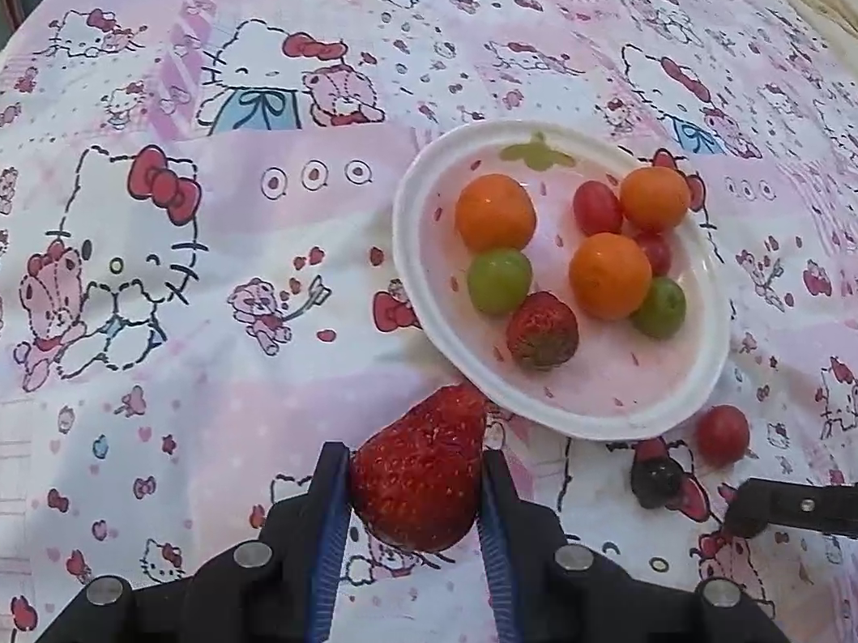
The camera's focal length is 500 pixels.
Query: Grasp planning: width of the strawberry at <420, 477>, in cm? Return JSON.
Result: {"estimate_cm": 2.9}
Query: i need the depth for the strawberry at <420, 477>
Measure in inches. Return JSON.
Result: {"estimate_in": 4.0}
